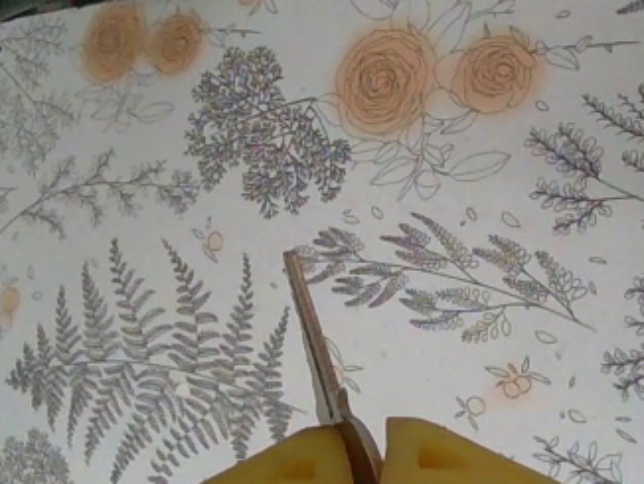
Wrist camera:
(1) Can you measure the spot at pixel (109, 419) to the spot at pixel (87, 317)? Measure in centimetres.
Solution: About 4.5 centimetres
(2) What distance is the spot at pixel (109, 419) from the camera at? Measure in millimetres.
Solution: About 325 millimetres
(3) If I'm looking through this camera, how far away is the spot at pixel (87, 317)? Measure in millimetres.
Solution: About 339 millimetres
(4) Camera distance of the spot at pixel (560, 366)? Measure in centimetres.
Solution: About 22.7 centimetres
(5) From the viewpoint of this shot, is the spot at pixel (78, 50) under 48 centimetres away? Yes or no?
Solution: Yes
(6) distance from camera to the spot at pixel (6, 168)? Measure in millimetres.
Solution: About 383 millimetres
